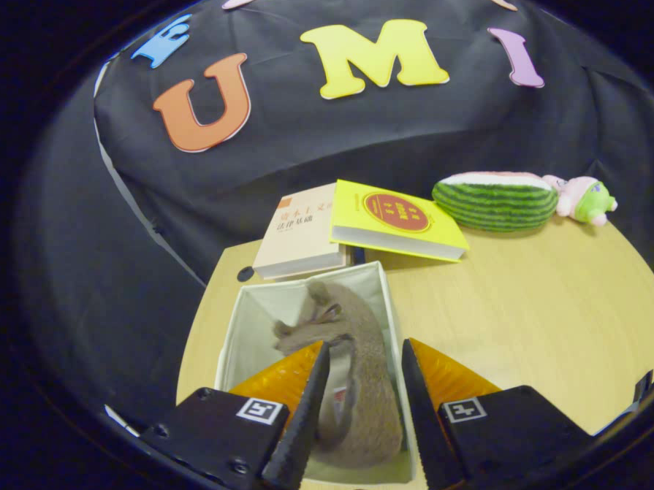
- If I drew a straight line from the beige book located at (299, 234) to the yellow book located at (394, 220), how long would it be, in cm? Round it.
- 17 cm.
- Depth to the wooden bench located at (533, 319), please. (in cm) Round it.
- 25 cm.
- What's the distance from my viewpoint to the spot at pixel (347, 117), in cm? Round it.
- 52 cm.
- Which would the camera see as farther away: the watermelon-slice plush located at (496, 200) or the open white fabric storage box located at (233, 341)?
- The watermelon-slice plush.
